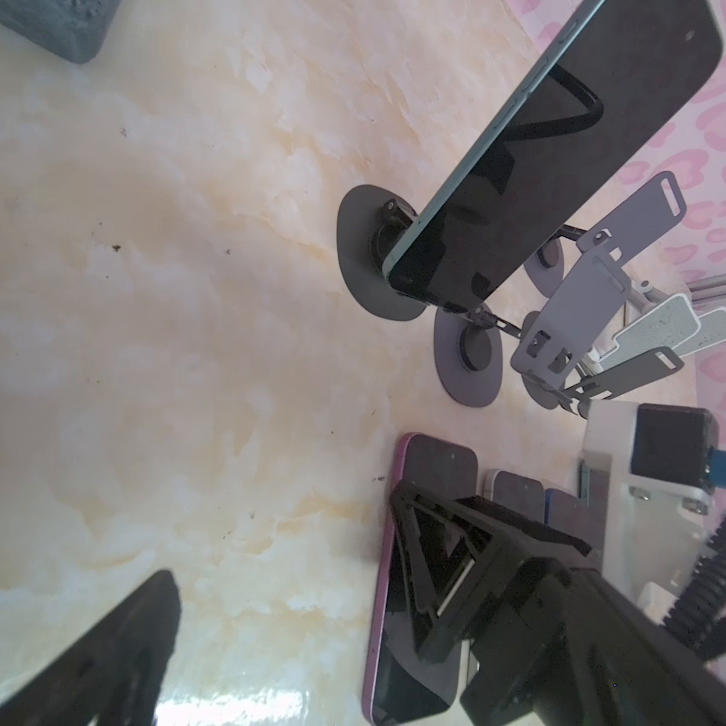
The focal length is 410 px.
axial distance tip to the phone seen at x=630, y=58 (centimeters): 11
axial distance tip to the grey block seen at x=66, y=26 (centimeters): 12
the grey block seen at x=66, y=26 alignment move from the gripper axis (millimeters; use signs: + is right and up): [-106, 123]
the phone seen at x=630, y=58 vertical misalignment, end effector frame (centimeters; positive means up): 11
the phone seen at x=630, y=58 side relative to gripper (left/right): right
